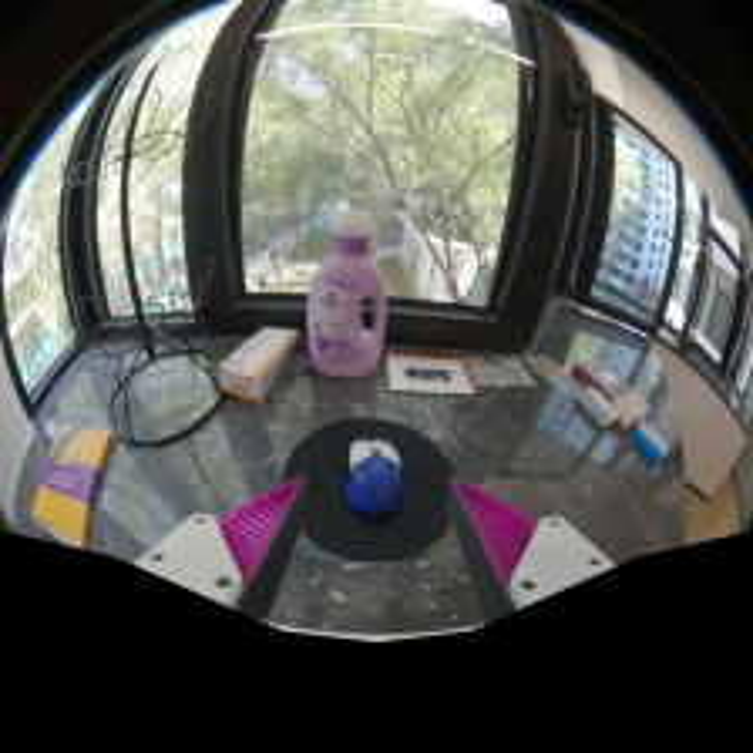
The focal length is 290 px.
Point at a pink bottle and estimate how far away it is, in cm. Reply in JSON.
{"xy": [337, 341], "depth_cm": 47.0}
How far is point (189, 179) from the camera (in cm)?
35.1
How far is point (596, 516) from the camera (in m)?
0.30
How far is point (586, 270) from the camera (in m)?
0.97
